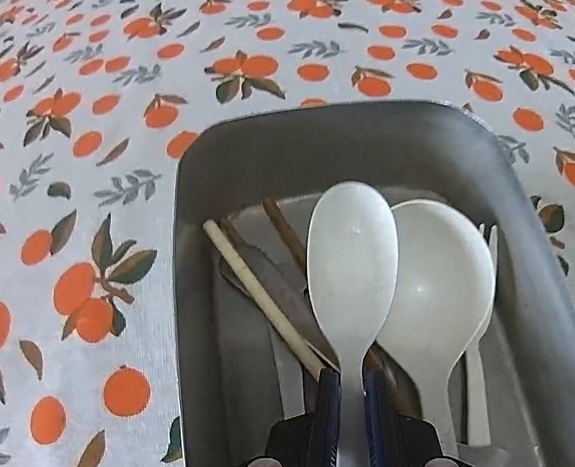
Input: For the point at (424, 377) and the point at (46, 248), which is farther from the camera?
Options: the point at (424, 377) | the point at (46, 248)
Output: the point at (46, 248)
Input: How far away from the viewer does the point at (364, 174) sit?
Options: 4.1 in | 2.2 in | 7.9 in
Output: 7.9 in
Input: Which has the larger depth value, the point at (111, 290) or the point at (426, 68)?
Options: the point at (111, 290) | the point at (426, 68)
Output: the point at (426, 68)
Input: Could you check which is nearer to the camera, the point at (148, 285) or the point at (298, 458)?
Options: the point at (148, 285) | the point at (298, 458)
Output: the point at (298, 458)
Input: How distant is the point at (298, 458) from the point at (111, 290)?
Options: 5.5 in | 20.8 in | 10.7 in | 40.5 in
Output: 5.5 in
